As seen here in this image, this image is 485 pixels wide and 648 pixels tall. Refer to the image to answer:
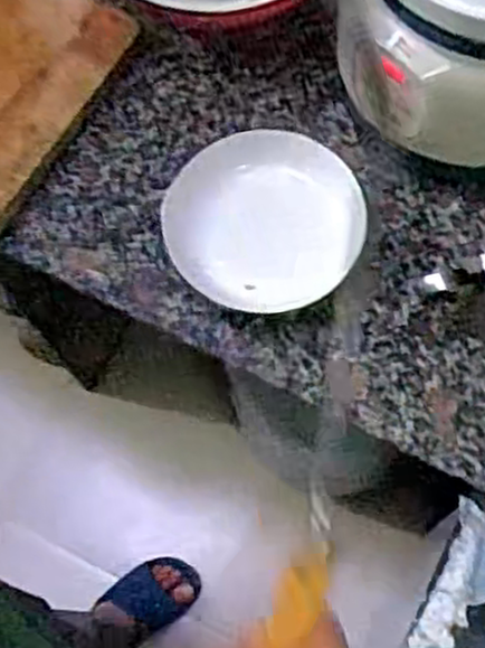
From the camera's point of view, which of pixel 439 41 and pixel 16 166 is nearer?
pixel 439 41

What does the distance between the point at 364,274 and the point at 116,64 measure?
0.306 metres

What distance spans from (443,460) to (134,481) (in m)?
0.837

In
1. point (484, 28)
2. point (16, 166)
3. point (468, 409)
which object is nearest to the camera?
point (484, 28)

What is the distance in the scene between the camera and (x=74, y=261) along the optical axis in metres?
0.776

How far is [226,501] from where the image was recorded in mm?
1437

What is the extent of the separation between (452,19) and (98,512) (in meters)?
1.021

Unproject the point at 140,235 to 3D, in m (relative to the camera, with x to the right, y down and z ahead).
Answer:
(-0.090, -0.077, 0.784)

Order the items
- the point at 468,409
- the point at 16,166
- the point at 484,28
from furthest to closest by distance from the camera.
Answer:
the point at 16,166, the point at 468,409, the point at 484,28

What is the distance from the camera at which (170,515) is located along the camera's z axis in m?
1.424

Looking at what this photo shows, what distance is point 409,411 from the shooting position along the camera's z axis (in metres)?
0.715

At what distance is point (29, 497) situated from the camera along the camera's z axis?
141.5 centimetres

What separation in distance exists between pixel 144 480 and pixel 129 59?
0.805 metres

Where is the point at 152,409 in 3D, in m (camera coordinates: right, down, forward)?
(-0.153, 0.147, 1.486)

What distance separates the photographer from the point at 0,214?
2.578ft

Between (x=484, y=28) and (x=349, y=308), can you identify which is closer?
(x=484, y=28)

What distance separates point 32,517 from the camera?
140.2 cm

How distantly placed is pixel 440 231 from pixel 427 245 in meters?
0.018

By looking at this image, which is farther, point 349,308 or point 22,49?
point 22,49

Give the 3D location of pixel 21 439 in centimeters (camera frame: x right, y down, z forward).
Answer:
(-36.3, 19.2, 144.6)

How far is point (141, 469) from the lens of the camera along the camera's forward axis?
1.459m

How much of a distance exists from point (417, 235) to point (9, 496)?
0.908 meters

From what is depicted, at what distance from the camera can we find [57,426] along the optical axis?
4.807 feet
